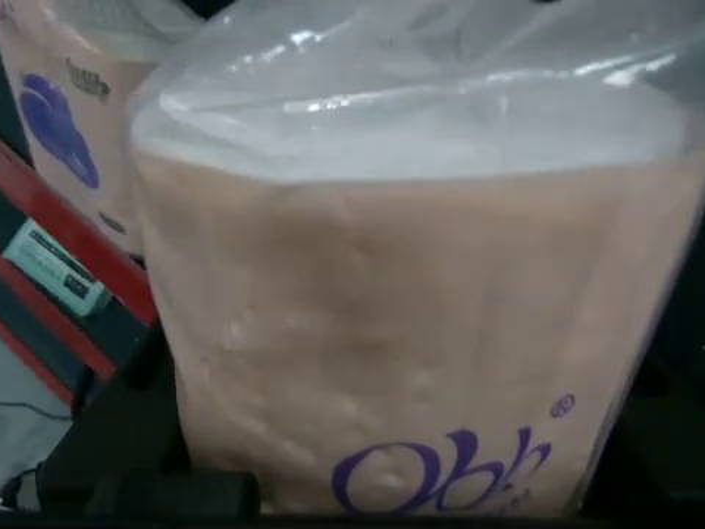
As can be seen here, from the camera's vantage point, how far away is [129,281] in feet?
1.27

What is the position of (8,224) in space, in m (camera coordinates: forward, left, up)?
(0.816, 0.601, 0.070)

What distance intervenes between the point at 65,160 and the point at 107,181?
0.179 ft

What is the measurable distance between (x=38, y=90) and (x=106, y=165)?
64 millimetres

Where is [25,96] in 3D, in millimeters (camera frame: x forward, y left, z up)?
(318, 222, 114)

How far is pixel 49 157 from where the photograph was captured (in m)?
0.36

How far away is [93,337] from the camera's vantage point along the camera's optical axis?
73.6 cm

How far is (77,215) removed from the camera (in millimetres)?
388

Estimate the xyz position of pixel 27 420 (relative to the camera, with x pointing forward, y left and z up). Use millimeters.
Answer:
(1088, 756, -364)

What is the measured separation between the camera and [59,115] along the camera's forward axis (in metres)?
0.30

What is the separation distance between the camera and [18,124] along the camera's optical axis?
16.20 inches

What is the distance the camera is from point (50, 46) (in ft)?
0.86

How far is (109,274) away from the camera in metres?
0.40

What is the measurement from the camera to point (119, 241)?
0.36 meters
